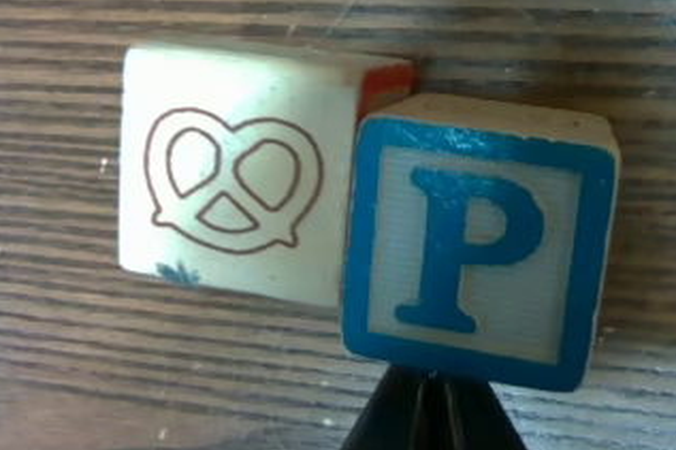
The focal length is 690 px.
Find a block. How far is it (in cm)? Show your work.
Pixel: (483, 175)
Edge pixels: (353, 221), (604, 257)
Size in the image = sqrt((604 - 353)^2 + (257 - 221)^2) = 254 px
Actual size: about 2.8 cm
Distance = focal length * actual size / size in the image = 690 * 2.8 / 254 = 7.6 cm
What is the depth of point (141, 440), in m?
0.127
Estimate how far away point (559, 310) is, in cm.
7.6
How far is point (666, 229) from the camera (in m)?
0.104
